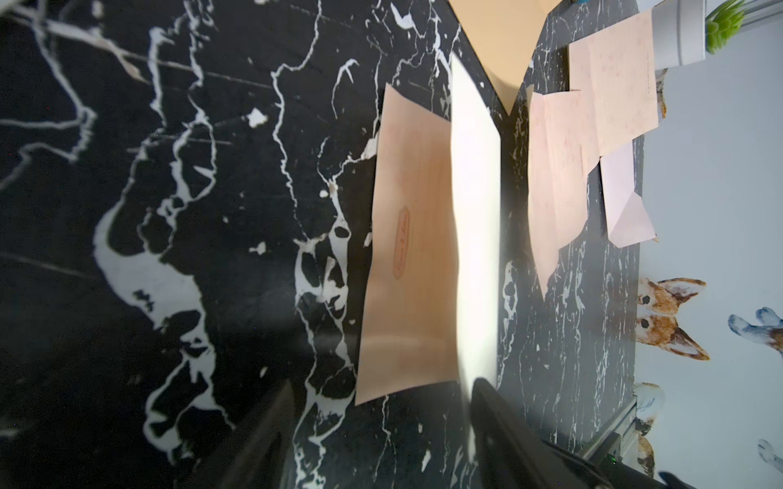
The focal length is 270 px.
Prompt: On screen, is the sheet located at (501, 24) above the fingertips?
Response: Yep.

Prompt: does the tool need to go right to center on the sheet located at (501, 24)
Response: yep

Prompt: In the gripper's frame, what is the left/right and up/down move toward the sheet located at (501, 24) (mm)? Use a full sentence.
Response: The sideways and vertical offset from the gripper's axis to the sheet located at (501, 24) is 86 millimeters right and 128 millimeters up.

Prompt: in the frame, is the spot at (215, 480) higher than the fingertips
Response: Nope.

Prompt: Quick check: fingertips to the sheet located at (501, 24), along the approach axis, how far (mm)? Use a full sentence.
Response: The remaining forward travel before the fingers are even with the sheet located at (501, 24) is 178 millimeters.

